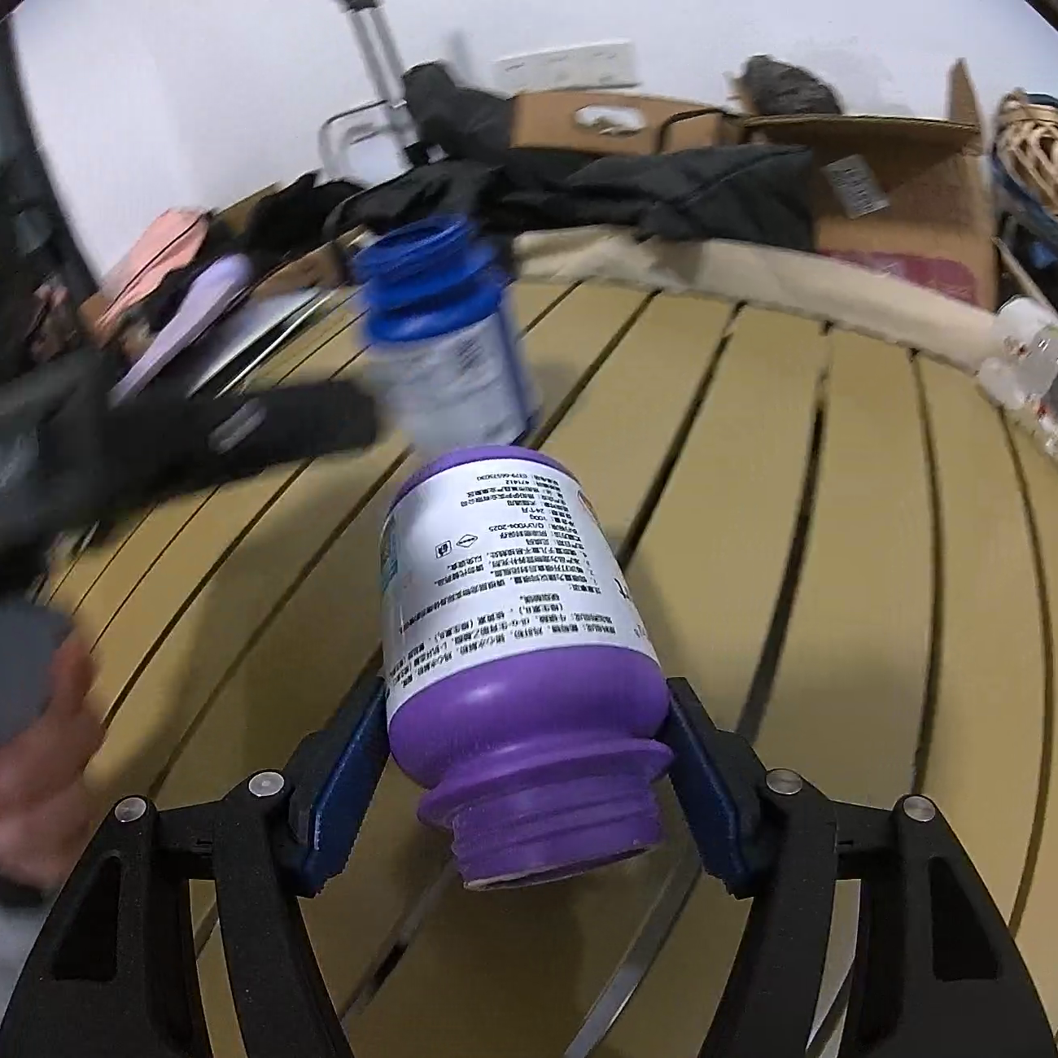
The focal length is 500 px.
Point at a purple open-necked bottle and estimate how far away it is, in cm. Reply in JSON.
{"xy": [516, 644], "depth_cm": 8.8}
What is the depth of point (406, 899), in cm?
11.5
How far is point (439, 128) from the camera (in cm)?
52.6
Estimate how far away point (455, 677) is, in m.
0.087
